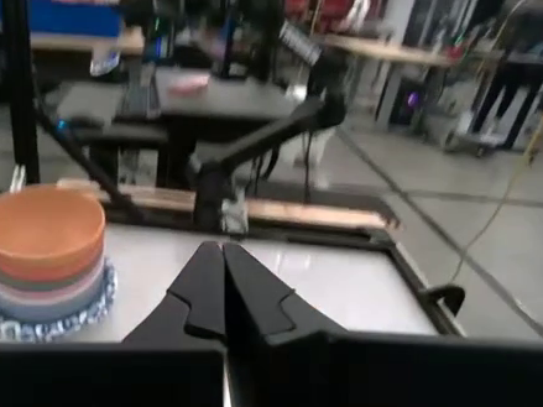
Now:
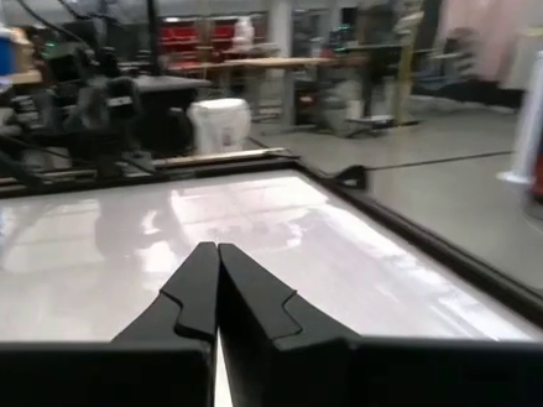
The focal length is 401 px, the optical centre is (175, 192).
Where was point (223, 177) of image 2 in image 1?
[312, 248]
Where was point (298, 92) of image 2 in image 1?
[403, 89]
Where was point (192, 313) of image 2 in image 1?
on the gripper
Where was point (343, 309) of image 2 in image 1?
out of view
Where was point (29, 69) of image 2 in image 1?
[134, 33]
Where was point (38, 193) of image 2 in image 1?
[136, 224]
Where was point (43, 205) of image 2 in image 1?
[142, 244]
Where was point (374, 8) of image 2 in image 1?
[528, 13]
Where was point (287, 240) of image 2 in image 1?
hidden
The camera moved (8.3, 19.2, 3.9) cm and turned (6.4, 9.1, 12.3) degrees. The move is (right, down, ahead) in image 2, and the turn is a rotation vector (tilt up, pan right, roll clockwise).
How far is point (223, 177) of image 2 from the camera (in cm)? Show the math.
Same point in image 1: (312, 248)
Lens distortion: small
Without the rotation = (312, 248) rotated by (-6.4, -9.1, -12.3) degrees = (259, 268)
Disparity in y = 268 - 177 = 91 px
Pixels from centre = 268 - 192 = 76 px
Depth = (focal length * move down - pixels from centre * move ahead) / disparity = (401 * 19.2 - 76 * 3.9) / 91 = (7699.2 - 296.4) / 91 = 7402.8 / 91 = 81.3 cm
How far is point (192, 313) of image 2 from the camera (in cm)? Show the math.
Same point in image 1: it moves with the camera, so can't triangulate
Depth by eye ≈ 6.6 cm
